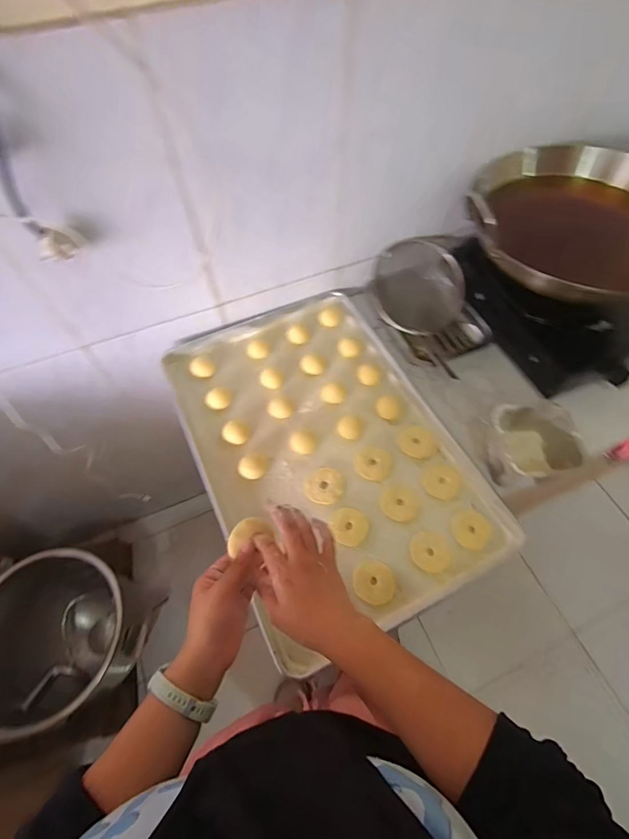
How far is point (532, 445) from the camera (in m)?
0.60
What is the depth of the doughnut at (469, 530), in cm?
62.2
